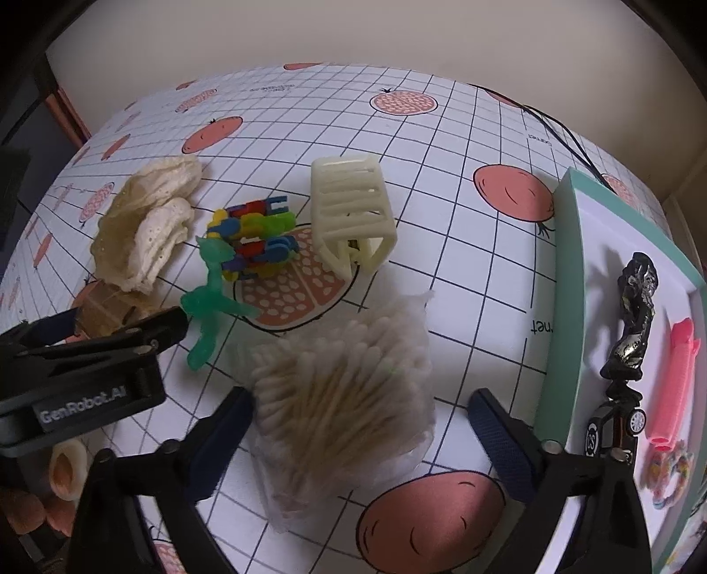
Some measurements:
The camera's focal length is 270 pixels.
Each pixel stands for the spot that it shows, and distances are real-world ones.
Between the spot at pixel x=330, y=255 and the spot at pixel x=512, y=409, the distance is 11.2 centimetres.
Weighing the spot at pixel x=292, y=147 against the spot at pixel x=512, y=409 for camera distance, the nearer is the spot at pixel x=512, y=409.
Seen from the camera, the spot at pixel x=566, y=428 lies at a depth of 8.0 centimetres.
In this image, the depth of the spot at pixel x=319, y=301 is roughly 13.6 centimetres.
